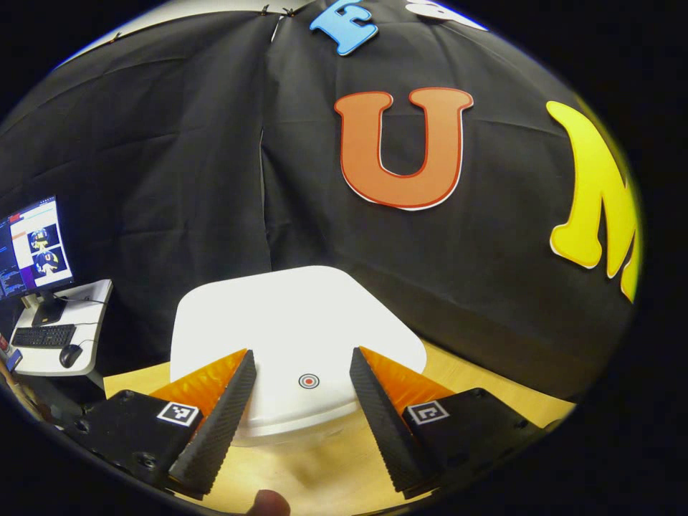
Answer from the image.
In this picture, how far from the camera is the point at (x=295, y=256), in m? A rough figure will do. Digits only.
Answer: 0.69
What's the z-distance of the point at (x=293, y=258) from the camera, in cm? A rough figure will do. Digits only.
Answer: 70
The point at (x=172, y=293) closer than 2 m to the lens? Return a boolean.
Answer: True
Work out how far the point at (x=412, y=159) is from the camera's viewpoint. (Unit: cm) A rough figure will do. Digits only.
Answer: 37
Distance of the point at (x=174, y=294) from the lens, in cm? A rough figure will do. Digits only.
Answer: 66
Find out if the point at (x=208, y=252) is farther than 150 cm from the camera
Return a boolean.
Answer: False
